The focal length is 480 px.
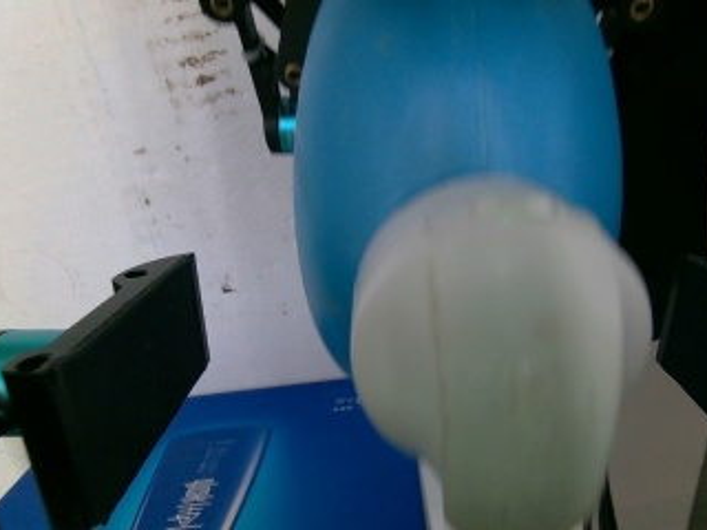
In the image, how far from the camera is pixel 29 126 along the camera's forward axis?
301 millimetres

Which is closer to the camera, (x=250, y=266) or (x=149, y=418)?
(x=149, y=418)

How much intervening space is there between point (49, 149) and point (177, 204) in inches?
3.18

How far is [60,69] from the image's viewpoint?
0.290 meters

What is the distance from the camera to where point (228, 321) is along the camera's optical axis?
13.53 inches

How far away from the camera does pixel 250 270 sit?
0.330m

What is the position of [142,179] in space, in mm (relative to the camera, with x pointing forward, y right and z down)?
(310, -131, -53)

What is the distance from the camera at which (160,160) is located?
0.306 metres

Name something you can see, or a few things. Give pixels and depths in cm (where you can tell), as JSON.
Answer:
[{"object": "blue box", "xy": [252, 464], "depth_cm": 28.6}, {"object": "blurred white cap", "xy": [496, 363]}]

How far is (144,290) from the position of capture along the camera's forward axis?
0.271 ft

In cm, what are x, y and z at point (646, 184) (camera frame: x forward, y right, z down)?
(31.9, 20.4, -5.6)

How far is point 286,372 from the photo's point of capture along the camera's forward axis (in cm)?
35.7

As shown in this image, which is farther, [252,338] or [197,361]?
[252,338]

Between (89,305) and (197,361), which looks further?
(89,305)

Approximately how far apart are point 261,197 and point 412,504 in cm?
20.0

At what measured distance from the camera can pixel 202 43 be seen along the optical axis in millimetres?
282

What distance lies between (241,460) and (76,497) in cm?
24.3

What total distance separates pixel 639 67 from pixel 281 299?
0.915 feet
